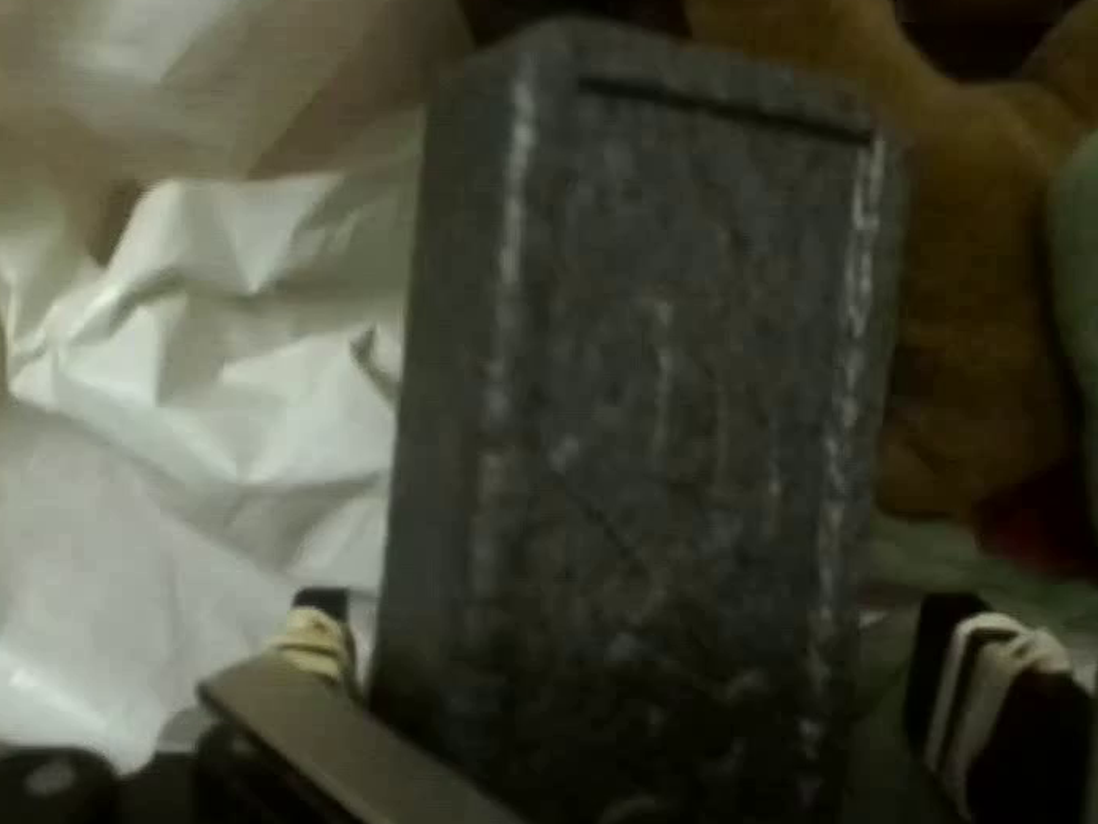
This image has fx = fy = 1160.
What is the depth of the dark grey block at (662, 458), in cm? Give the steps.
Physical span ≈ 5.4 cm
Edge pixels: (396, 432), (871, 479)
Span in the image = √((871 - 396)² + (479 - 432)²) = 477 px
Distance = focal length × physical span / span in the image = 1160 × 5.4 / 477 = 13.1 cm
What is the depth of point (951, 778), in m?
0.156
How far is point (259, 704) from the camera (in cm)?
11.8
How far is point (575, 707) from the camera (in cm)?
12.4
